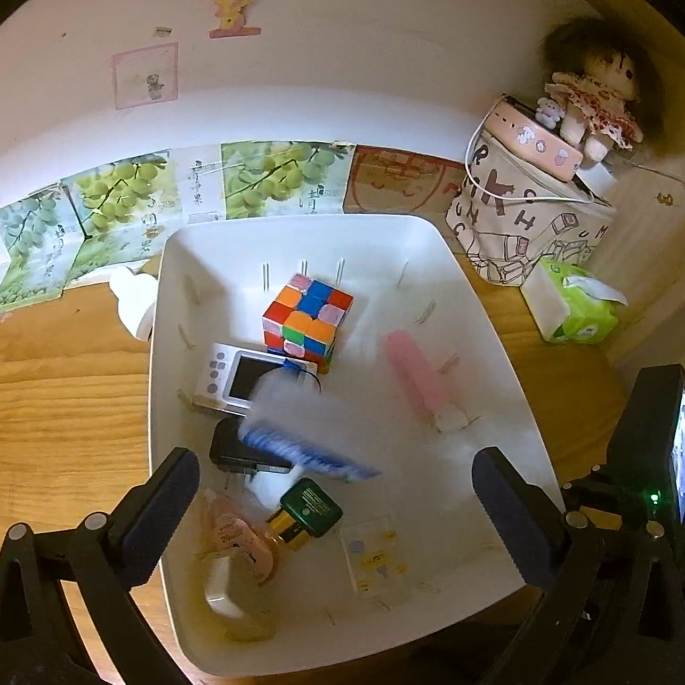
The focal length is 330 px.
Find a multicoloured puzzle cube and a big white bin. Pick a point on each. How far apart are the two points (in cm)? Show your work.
Multicoloured puzzle cube: at (303, 319), depth ≈ 24.6 cm
Big white bin: at (211, 273), depth ≈ 28.4 cm
Difference in the image plane ≈ 10.3 cm
Depth difference = 28.4 - 24.6 = 3.8 cm
Distance = sqrt(difference in the image plane^2 + depth difference^2) = sqrt(10.3^2 + 3.8^2) = 11.0 cm
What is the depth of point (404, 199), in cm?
41.7
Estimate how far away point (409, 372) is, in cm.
28.1
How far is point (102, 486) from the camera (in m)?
0.20
